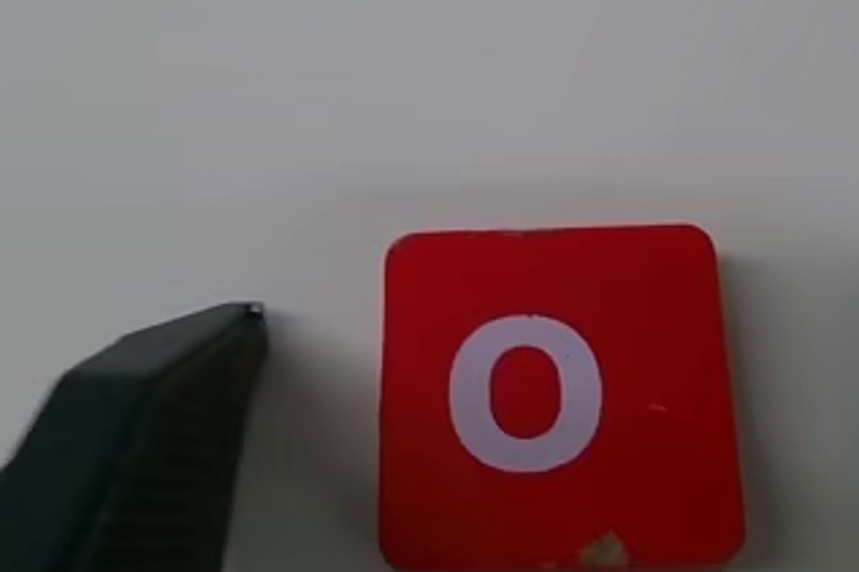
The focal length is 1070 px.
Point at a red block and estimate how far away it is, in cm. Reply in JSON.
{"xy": [562, 440], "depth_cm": 9.2}
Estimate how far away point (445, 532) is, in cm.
8.9
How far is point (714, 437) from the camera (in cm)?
9.2
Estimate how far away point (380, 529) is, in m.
0.090
